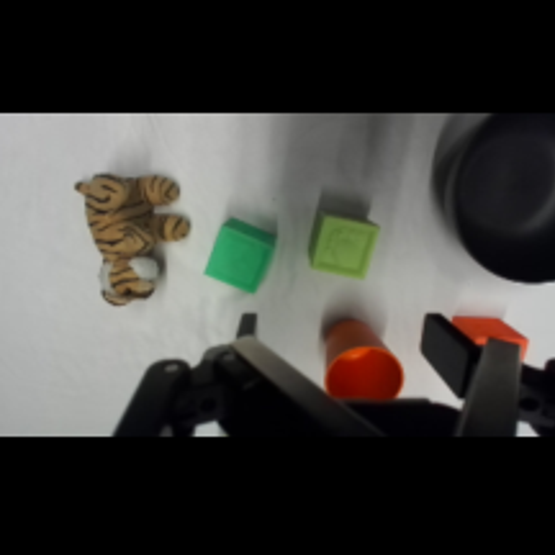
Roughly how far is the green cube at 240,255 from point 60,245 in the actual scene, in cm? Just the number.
22.0
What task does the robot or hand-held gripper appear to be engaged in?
Tabletop object manipulation
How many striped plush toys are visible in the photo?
One plush toy
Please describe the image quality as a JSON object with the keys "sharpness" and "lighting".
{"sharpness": "slightly soft", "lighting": "dim and diffuse"}
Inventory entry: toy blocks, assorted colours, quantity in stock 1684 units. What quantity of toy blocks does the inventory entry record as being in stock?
The inventory entry records 1684 units in stock.
